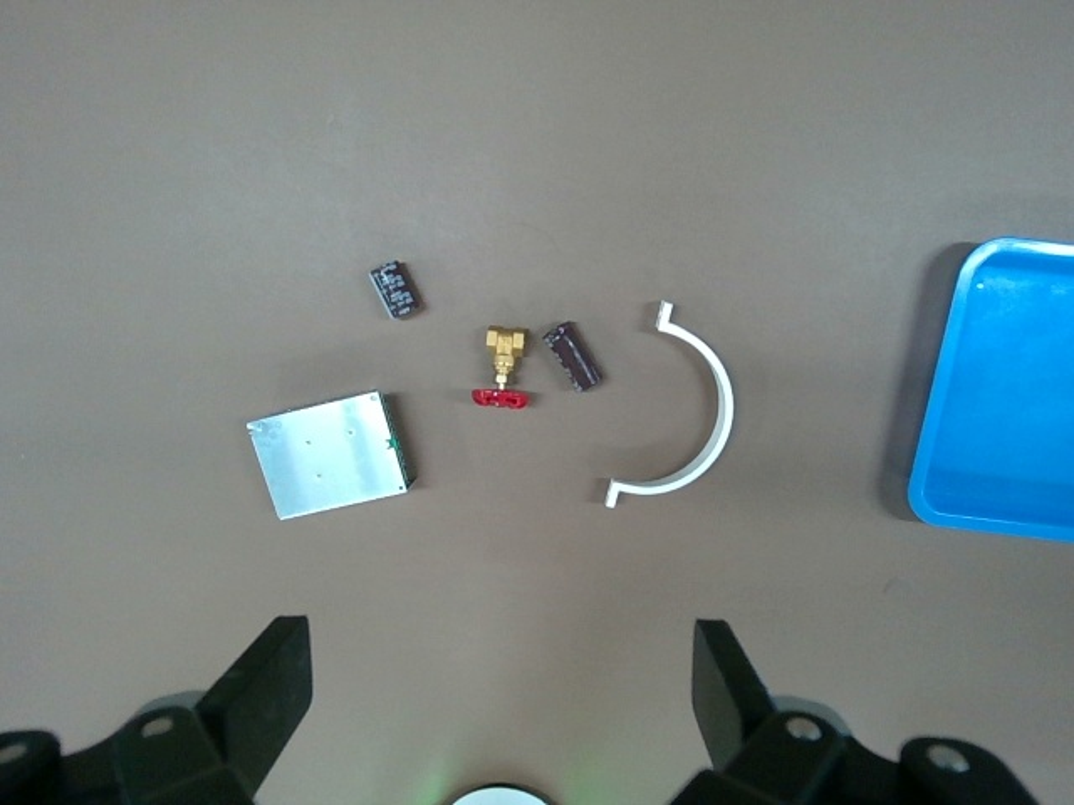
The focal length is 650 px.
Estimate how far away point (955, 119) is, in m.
0.560
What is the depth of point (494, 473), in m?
0.639
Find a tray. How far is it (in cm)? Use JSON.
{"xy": [994, 462], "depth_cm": 61.9}
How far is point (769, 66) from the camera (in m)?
0.557
